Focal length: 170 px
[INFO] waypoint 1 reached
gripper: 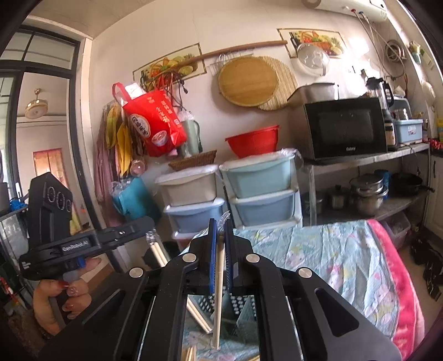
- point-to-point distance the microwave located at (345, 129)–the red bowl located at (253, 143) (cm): 43.0
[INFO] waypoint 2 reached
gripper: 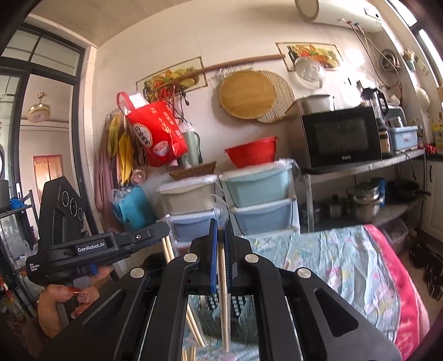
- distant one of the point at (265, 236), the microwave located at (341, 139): point at (265, 236)
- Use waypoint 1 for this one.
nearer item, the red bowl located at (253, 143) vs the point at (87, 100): red bowl located at (253, 143)
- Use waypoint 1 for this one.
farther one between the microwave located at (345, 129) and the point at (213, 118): point at (213, 118)
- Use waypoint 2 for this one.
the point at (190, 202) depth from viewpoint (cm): 85.9
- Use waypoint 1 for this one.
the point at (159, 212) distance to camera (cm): 124.6
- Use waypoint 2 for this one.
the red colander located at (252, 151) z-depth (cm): 77.2
